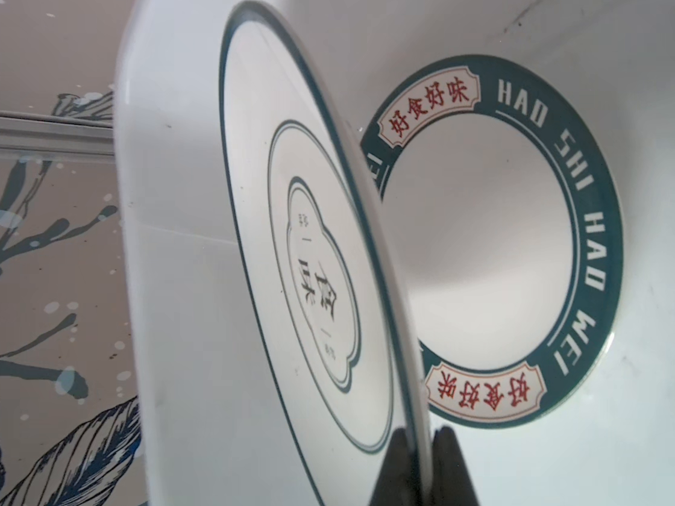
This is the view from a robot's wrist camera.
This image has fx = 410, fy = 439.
The surface at (94, 128) or the surface at (563, 106): which one is farther away from the camera?
=> The surface at (94, 128).
Camera distance of the surface at (73, 479)? A rough figure will do.
=> Approximately 60 centimetres.
If I'm looking through this camera, how far away is the surface at (554, 432)? A rough figure will do.
=> Approximately 19 centimetres.
Would the surface at (478, 99) be farther from the viewpoint than the surface at (5, 264)? (yes/no)
=> No.
